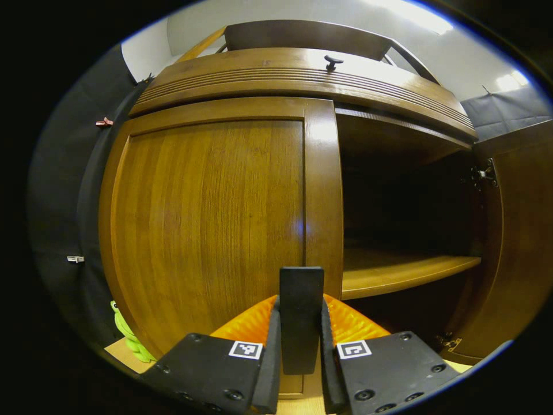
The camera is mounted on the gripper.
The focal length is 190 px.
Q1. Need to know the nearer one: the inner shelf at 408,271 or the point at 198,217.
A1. The point at 198,217.

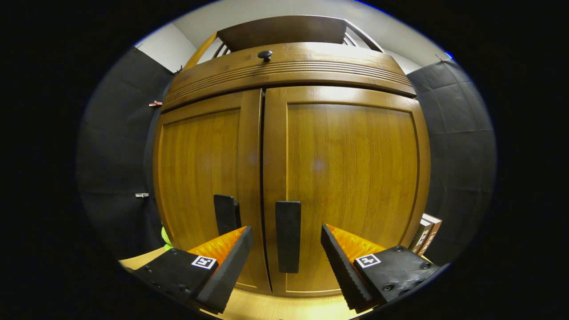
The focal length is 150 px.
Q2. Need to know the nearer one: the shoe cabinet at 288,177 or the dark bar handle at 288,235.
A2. The dark bar handle.

